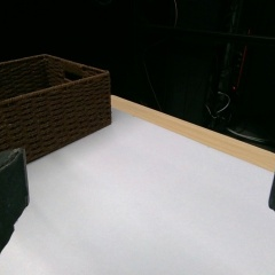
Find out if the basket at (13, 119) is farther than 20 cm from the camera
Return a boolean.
true
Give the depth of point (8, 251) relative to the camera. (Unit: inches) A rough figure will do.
11 in.
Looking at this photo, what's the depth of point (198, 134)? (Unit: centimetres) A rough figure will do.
That's 56 cm.
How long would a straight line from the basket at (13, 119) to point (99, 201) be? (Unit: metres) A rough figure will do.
It's about 0.19 m.
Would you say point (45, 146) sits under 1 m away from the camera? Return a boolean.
true
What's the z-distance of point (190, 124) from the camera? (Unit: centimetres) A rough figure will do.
It's 60 cm away.
